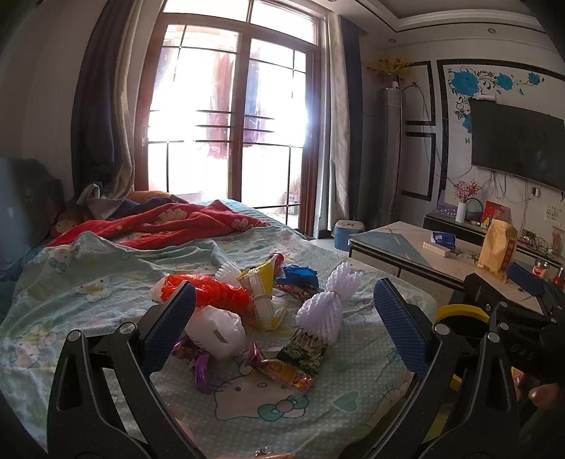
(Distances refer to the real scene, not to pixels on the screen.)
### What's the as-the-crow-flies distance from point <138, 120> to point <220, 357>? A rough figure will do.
169 cm

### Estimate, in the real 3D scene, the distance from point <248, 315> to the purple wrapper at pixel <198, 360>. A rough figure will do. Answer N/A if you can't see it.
11 cm

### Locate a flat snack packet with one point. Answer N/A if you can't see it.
<293, 360>

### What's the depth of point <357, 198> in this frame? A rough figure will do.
226 cm

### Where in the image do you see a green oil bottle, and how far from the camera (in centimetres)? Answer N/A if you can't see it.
N/A

